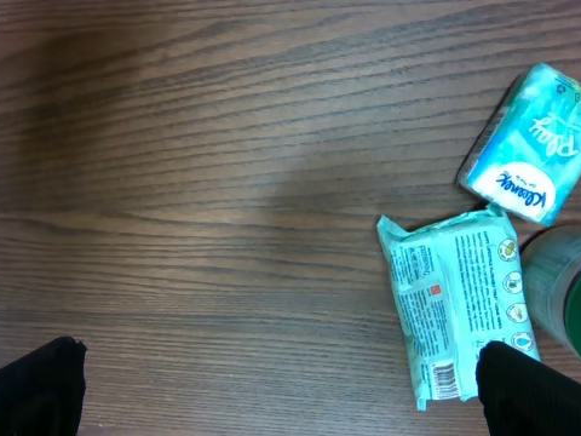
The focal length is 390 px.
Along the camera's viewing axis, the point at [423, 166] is 0.242 m out.
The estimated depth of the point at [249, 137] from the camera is 0.252 m.
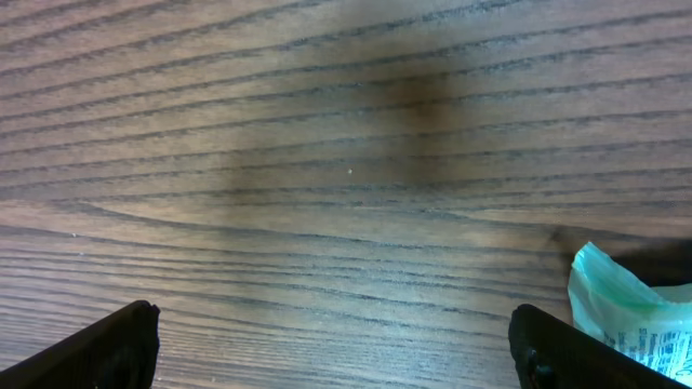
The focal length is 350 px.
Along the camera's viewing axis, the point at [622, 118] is 0.097 m out.
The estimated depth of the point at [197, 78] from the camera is 0.115 m.
